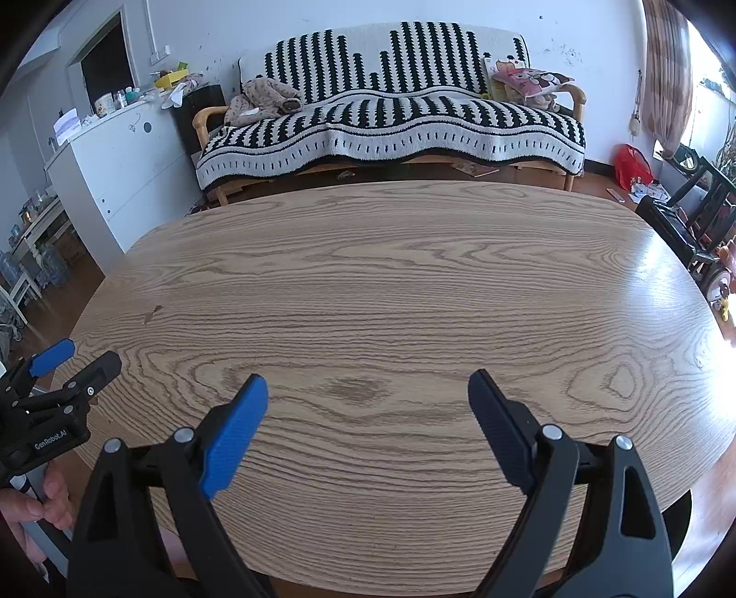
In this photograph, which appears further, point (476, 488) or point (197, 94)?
point (197, 94)

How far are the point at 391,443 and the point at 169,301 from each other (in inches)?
13.98

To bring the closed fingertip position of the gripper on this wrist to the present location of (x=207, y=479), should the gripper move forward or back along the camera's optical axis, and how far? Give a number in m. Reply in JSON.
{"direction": "back", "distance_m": 0.073}

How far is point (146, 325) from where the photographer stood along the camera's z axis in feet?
1.018

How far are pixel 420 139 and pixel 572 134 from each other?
0.660 meters

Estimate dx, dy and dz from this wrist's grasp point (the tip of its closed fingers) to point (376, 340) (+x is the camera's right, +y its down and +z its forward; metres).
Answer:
(0.005, -0.001, 0.131)

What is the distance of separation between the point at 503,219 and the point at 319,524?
0.423 metres

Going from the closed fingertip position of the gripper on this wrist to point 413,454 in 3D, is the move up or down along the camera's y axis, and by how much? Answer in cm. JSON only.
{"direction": "down", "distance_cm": 7.8}

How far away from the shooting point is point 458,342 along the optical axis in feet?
0.811

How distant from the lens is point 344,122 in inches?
34.38

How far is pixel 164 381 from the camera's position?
0.814 ft

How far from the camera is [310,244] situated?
1.222 ft

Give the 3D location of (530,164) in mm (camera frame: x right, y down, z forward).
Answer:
(651, -553, 908)

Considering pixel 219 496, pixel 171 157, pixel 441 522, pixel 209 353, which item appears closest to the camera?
pixel 441 522

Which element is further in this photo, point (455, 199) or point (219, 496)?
point (455, 199)

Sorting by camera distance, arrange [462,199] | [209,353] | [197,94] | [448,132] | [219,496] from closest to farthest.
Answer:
1. [219,496]
2. [209,353]
3. [462,199]
4. [448,132]
5. [197,94]

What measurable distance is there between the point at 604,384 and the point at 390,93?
147.4 cm

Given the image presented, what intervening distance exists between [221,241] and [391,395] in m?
0.376

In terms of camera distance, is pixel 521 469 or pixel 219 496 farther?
pixel 219 496

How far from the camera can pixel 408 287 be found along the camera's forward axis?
0.299 metres

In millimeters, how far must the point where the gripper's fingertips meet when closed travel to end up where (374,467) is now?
102

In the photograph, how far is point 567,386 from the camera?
0.652 feet

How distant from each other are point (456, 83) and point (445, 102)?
0.442m

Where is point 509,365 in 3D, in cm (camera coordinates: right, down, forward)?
(12.4, 5.6, 22.4)

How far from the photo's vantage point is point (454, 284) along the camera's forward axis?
0.295 meters

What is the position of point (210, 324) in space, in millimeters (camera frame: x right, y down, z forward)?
(-188, 28, 296)

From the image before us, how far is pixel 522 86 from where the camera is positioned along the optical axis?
82.7 centimetres
